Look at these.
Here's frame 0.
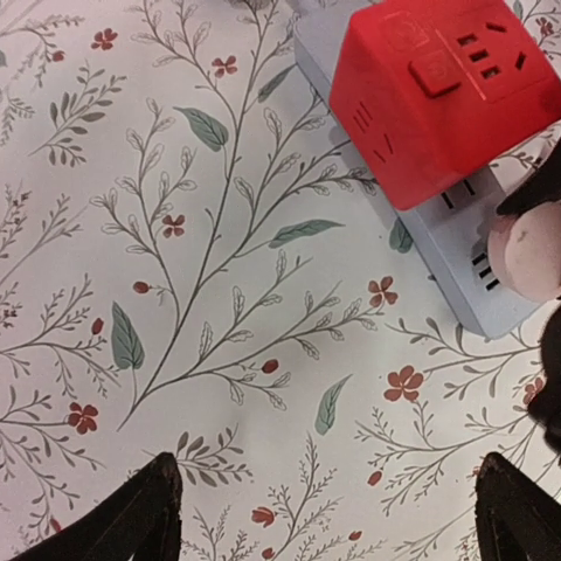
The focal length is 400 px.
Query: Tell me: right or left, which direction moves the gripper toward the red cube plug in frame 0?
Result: right
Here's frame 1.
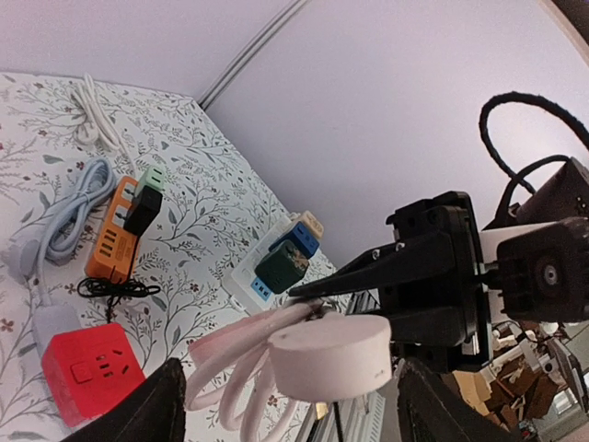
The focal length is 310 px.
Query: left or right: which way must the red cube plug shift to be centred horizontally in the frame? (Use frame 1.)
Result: right
